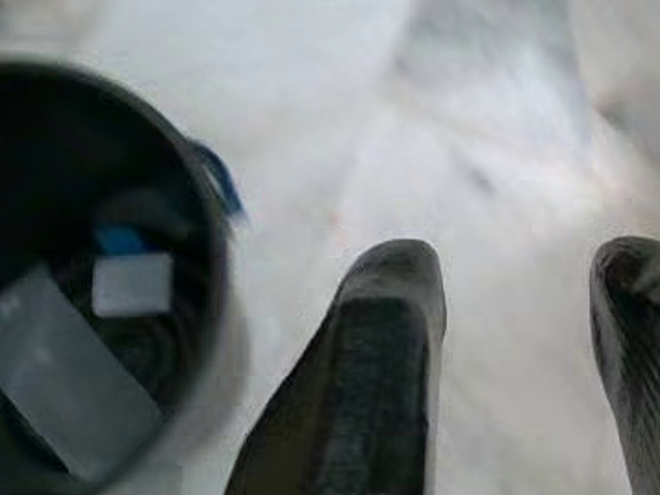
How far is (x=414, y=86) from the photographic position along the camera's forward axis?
0.805 m

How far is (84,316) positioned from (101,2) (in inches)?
14.09

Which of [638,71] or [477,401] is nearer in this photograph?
[477,401]

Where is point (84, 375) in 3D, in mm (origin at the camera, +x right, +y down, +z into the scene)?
(-222, 118, 710)

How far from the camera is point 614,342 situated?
0.081 m

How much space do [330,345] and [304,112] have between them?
757mm

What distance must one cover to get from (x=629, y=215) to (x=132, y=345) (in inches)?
20.08

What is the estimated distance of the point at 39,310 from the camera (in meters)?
0.727

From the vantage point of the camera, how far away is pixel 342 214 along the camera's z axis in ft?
2.513

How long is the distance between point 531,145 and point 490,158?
47mm

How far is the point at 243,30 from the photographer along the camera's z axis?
2.765ft

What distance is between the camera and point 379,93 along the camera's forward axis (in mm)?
806

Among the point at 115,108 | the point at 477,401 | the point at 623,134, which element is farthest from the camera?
the point at 623,134

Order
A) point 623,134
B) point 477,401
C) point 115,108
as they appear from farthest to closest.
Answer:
point 623,134, point 477,401, point 115,108

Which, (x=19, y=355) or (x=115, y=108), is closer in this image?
(x=115, y=108)

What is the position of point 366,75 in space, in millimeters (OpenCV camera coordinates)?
(39, -183, 814)

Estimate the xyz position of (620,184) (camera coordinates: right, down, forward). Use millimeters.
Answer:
(304, -66, 765)

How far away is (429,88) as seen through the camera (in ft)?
2.638

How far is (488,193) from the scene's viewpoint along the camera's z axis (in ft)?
2.507

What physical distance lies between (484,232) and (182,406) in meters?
0.405

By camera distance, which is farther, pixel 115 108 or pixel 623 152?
pixel 623 152

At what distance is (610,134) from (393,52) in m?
0.250

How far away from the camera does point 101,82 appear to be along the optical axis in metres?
0.499
